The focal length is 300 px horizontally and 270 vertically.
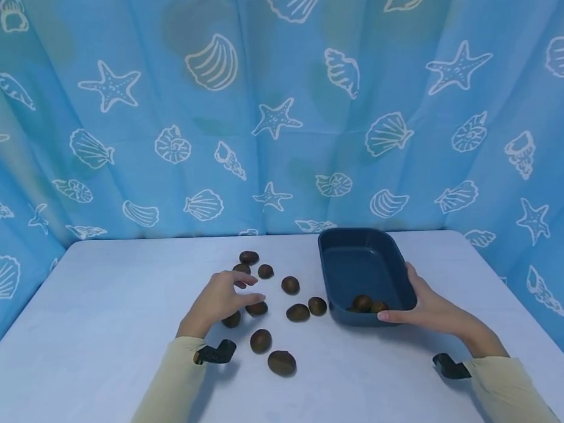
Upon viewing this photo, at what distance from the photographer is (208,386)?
1.576 feet

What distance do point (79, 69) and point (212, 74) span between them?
0.738 feet

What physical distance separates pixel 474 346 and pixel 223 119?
585mm

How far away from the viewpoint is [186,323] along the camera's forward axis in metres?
0.460

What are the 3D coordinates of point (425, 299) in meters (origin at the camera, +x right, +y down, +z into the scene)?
(0.236, 0.160, 0.523)

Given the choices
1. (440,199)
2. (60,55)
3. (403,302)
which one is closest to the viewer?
(60,55)

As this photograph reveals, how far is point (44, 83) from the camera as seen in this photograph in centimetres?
50.0

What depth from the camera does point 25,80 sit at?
50.1 centimetres

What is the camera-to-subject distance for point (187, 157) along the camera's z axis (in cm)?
63.3

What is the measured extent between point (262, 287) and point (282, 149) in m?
0.325

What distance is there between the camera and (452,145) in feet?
2.146

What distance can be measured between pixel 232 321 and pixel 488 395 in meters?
0.395

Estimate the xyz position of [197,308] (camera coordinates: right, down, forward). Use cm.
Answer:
(-13.6, 17.1, 47.5)

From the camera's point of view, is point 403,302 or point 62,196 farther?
point 62,196

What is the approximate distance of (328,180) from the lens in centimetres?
68.3

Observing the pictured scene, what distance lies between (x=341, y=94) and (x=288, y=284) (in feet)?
1.372

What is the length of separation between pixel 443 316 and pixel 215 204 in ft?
1.680

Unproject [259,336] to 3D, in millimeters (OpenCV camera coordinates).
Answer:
(-41, 248, 541)

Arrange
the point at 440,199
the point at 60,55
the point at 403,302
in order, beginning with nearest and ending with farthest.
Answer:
the point at 60,55 → the point at 403,302 → the point at 440,199

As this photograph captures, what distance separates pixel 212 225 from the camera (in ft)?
2.511

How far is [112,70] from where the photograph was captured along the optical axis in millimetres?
492

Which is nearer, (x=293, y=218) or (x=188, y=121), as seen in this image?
(x=188, y=121)

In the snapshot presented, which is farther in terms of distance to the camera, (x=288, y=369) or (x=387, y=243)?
(x=387, y=243)
